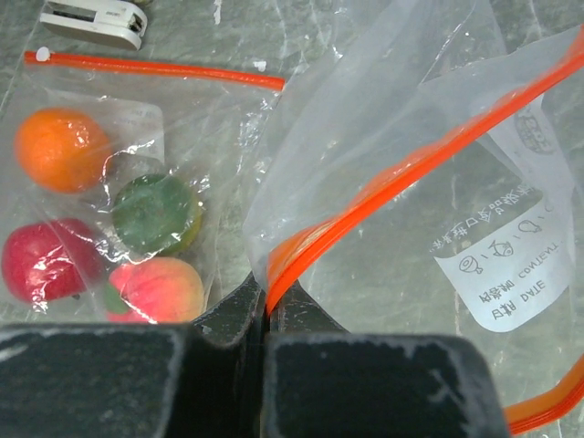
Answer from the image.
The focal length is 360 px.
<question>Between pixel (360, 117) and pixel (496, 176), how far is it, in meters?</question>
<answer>My estimate is 0.135 m.</answer>
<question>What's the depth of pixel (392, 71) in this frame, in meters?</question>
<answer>About 0.338 m from the camera.</answer>
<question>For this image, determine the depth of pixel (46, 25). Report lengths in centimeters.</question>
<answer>That's 36.4 cm.</answer>
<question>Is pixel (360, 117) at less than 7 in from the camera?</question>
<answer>no</answer>
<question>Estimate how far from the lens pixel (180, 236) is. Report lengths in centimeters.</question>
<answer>Around 31.9 cm.</answer>
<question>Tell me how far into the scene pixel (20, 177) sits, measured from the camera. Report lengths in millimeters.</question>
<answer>About 380 mm.</answer>
